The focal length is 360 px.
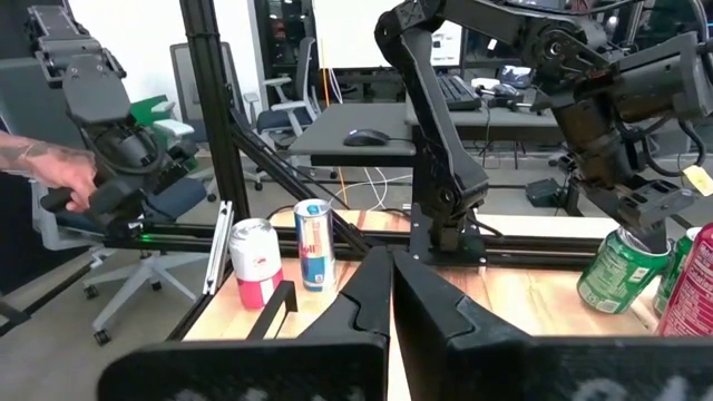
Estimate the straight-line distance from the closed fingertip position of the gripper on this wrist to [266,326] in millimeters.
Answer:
176

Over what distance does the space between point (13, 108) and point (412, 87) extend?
1572 millimetres

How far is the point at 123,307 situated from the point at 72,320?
0.699ft

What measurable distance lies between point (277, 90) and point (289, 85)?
120 millimetres

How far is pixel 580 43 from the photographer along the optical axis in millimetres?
373

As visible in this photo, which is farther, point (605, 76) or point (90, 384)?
point (90, 384)

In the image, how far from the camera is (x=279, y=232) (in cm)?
69.1

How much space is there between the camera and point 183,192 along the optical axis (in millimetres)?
1648

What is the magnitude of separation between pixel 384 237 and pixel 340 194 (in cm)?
210.3

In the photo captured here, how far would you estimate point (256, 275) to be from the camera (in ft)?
1.608

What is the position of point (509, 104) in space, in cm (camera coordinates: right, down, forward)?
(39.7, -26.0, 97.7)

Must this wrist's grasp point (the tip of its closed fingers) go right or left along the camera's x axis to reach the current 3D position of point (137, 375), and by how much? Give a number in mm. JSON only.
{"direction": "left", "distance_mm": 33}

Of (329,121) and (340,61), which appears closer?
(329,121)

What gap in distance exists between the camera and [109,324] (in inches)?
65.23

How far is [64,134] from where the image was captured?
145.1cm

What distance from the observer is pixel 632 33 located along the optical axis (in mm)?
2860

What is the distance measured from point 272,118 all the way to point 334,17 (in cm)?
97.5

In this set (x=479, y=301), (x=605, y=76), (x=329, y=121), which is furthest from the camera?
(x=329, y=121)

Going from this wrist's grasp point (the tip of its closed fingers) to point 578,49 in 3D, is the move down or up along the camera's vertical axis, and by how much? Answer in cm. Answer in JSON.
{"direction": "up", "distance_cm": 17.6}

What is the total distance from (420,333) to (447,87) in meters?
1.140

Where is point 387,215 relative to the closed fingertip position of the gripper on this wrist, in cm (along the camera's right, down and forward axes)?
(3.9, 1.4, 65.3)

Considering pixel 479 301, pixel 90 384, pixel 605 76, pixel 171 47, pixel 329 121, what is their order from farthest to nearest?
1. pixel 171 47
2. pixel 90 384
3. pixel 329 121
4. pixel 479 301
5. pixel 605 76

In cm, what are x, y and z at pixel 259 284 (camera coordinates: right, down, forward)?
(-14.4, 11.6, 49.6)

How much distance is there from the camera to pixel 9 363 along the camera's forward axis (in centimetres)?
149.7

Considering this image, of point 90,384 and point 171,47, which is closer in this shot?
point 90,384

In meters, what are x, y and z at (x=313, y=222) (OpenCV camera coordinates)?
(-0.070, 0.031, 0.508)

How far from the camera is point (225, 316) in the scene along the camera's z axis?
0.511m
